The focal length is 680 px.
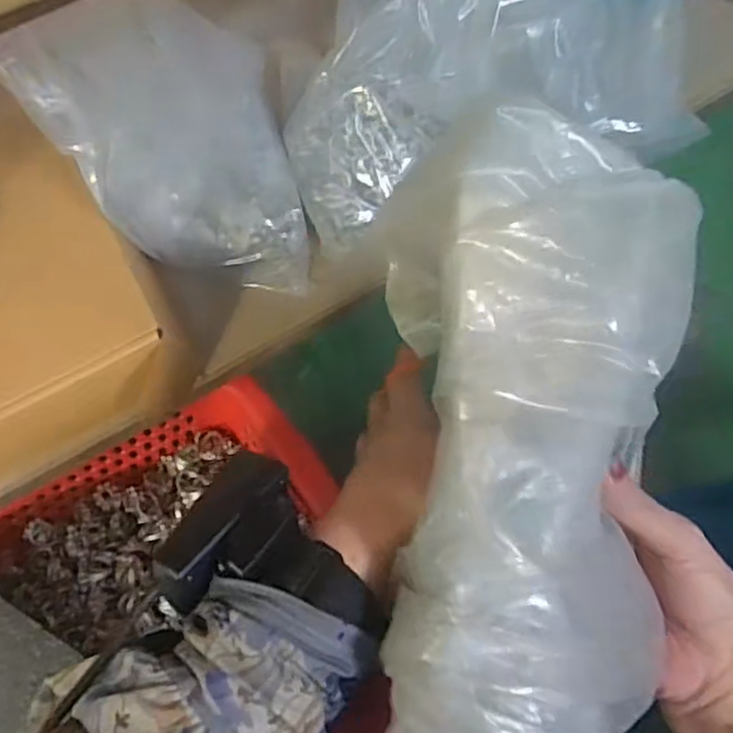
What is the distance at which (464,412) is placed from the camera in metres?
0.27

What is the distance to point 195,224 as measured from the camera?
48.5 centimetres

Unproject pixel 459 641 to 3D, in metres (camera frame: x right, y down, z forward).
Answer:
(0.031, 0.095, 0.256)

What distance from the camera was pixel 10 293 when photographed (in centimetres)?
42.4

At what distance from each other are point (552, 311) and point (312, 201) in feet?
0.96

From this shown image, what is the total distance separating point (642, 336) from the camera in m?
0.30

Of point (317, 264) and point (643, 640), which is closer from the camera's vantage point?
point (643, 640)

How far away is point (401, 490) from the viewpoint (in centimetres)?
29.4

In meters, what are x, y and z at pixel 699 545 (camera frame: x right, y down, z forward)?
(0.143, 0.076, 0.327)

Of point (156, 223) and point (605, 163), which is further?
point (156, 223)

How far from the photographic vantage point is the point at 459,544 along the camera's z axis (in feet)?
0.85

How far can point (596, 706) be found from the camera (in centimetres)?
28.9

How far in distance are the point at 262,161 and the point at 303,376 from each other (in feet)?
0.89

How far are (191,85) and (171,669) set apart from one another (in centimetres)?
40.8

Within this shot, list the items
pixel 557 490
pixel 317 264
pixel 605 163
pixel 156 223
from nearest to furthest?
pixel 557 490 < pixel 605 163 < pixel 156 223 < pixel 317 264

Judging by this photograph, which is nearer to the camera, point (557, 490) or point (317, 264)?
point (557, 490)

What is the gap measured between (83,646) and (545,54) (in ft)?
1.91

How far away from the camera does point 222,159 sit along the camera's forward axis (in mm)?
493

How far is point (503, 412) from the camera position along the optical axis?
26.4 cm

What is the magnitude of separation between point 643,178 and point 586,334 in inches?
2.93

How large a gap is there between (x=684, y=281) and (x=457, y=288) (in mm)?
120

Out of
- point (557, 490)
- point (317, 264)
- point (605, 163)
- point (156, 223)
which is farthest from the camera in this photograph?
point (317, 264)

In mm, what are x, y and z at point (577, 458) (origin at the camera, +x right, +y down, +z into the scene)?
(79, 33, 276)
